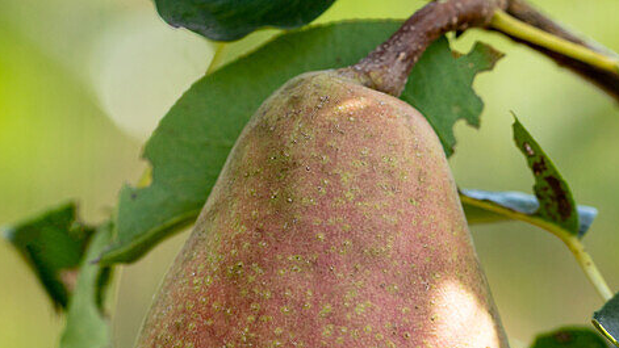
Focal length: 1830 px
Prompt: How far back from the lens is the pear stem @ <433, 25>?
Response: Approximately 13.0 in

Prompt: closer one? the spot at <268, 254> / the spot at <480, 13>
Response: The spot at <268, 254>

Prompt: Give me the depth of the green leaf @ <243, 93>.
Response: Approximately 13.4 in

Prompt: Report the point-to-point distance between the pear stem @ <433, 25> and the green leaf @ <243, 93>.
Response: Approximately 1.5 in

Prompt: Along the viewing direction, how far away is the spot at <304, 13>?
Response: Approximately 13.5 in

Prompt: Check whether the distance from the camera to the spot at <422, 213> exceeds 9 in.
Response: Yes

